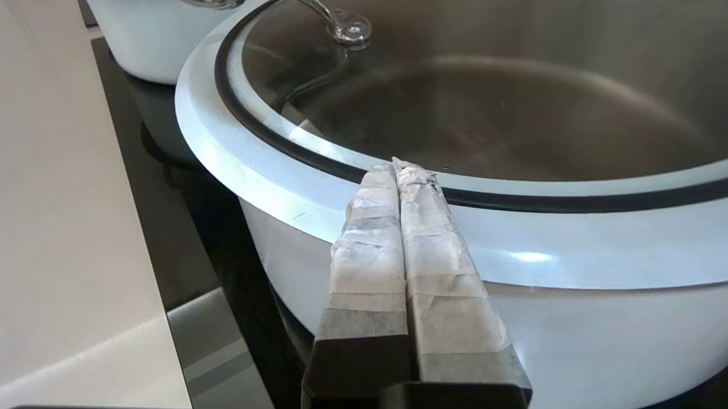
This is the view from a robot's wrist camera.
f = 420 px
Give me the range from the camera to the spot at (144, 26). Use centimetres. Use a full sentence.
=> Relative to the camera, the spot at (144, 26) sits at a depth of 42 cm.
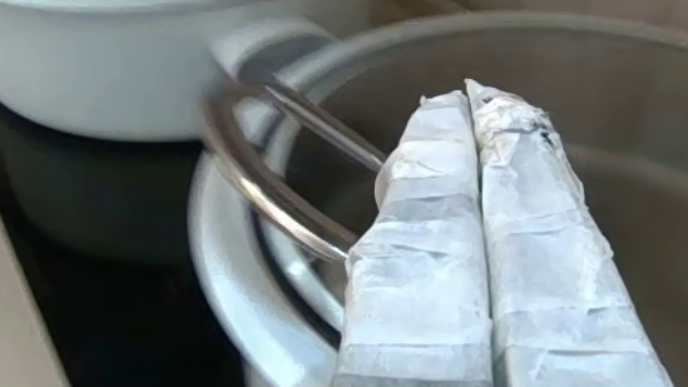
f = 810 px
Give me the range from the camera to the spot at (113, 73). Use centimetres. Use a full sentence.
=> Relative to the camera, the spot at (113, 73) sits at a depth of 55 cm.
